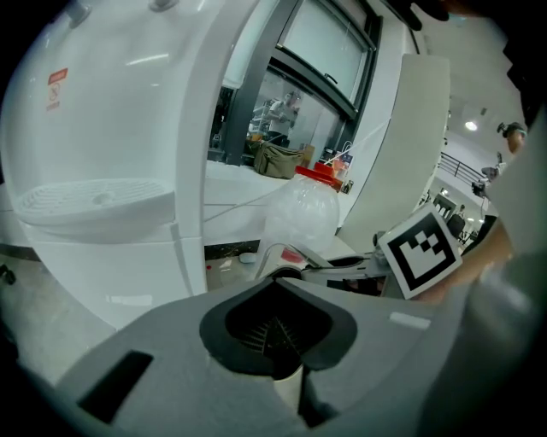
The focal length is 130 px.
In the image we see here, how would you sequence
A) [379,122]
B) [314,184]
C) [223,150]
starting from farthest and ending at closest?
1. [379,122]
2. [223,150]
3. [314,184]

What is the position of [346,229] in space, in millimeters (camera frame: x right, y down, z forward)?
(653, 108, 1056)

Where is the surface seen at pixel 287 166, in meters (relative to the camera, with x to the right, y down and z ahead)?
(0.073, -0.260, 0.626)

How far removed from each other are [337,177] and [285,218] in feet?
2.255

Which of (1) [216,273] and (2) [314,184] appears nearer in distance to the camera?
(2) [314,184]

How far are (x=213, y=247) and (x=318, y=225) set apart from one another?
1.499ft

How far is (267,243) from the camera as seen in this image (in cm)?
47.8

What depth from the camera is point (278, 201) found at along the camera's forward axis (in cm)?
41.9

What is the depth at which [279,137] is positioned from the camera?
2.915ft

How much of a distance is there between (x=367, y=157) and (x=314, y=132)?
1.610 ft

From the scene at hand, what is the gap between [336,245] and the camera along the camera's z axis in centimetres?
101.2

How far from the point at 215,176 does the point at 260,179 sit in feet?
0.631

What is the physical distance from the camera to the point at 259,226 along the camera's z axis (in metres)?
0.601

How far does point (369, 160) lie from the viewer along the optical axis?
2.697ft

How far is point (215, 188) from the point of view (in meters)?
0.416

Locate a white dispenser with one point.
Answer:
(110, 171)

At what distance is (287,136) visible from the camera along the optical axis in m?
0.906
